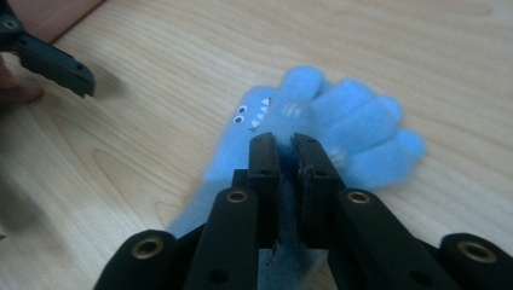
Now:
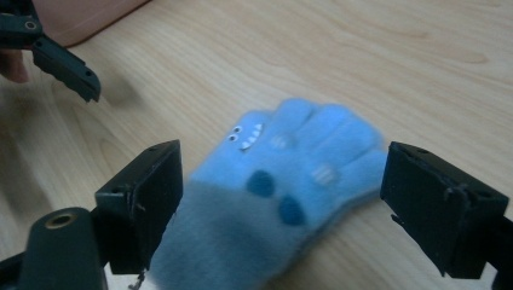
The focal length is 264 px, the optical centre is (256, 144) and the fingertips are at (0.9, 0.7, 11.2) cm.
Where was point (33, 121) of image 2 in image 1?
[11, 141]
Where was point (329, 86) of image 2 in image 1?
[333, 58]
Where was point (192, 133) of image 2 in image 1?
[195, 128]
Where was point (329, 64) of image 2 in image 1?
[329, 35]
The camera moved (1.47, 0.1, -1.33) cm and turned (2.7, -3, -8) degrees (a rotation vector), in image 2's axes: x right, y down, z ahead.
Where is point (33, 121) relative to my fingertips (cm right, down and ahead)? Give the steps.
Match in image 1: (11, 141)
Lens distortion: small
With the camera's turn undone = (11, 141) rotated by (-2.7, 3, 8) degrees = (38, 122)
Disparity in x = 38 - 33 = 5 px, too small to triangulate
Depth ≈ 20.0 cm
Right of the camera ≈ -17.1 cm
Down from the camera ≈ -1.8 cm
From the fingertips = (right, down, depth) - fingertips = (-17.1, -1.8, 20.0) - (0.9, 0.7, 11.2) = (-18.0, -2.5, 8.8) cm
Is that point where the fingertips would close? no
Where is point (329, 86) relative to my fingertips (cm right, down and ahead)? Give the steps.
Match in image 1: (333, 58)
Lens distortion: small
With the camera's turn undone = (333, 58) rotated by (-2.7, 3, 8) degrees = (358, 83)
Disparity in x = 358 - 329 = 29 px
Pixels from centre = 358 - 256 = 102 px
Depth = (focal length × move right - pixels from centre × move ahead) / disparity = (264 × 1.47 - 102 × (-1.33)) / 29 = (388.08 - (-135.66)) / 29 = 523.74 / 29 = 18.1 cm
Right of the camera = (x - centre x) × depth / focal length = (329 - 256) × 18.1 / 264 = 5.0 cm
Down from the camera = (y - centre y) × depth / focal length = (86 - 144) × 18.1 / 264 = -4.0 cm
From the fingertips = (right, down, depth) - fingertips = (5.0, -4.0, 18.1) - (0.9, 0.7, 11.2) = (4.1, -4.7, 6.9) cm
Is that point where the fingertips would close? no
